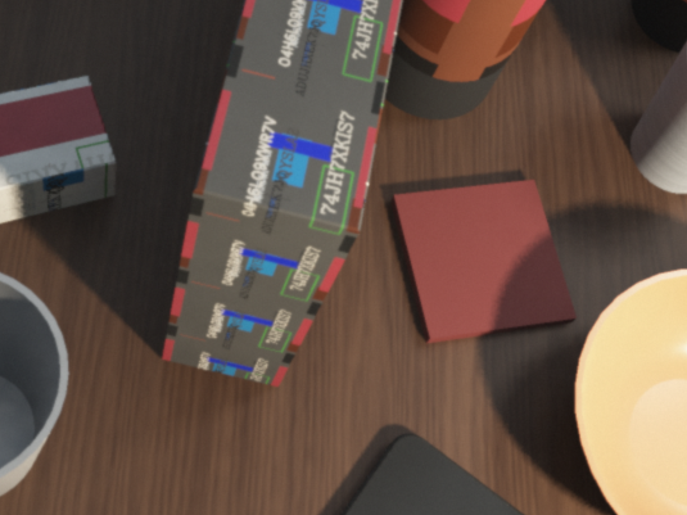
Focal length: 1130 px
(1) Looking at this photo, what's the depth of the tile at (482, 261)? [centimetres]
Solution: 58.5
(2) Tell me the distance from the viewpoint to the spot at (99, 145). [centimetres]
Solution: 53.3
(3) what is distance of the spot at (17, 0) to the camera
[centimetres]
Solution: 59.8
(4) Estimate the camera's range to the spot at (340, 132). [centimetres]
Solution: 39.1
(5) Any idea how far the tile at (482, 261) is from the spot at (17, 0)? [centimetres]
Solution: 28.5
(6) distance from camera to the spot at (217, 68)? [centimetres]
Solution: 60.7
